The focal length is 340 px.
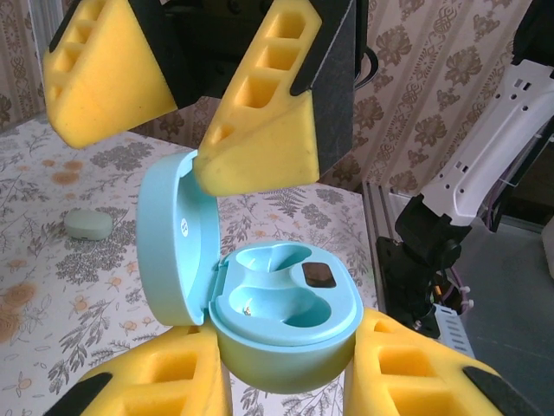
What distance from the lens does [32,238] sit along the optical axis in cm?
44.2

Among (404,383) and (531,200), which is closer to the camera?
(404,383)

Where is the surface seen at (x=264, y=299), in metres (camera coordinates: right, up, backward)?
(-0.004, -0.024, -0.091)

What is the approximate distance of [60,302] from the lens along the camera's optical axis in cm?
38.0

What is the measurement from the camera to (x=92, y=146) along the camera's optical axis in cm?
65.0

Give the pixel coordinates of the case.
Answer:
[286, 316]

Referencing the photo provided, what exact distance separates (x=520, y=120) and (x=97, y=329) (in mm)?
516

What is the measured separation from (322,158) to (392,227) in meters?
0.600

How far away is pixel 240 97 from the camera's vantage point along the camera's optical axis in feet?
0.319

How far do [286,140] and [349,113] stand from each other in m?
0.035

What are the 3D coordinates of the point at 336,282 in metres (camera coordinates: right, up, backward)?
(0.016, -0.020, -0.094)

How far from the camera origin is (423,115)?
697 mm

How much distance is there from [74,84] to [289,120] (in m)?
0.088

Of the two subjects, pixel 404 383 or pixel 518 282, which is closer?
pixel 404 383

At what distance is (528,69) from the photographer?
0.355m

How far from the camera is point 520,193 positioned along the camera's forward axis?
846 mm

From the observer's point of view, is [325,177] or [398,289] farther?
[325,177]

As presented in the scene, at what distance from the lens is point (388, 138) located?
2.405 feet
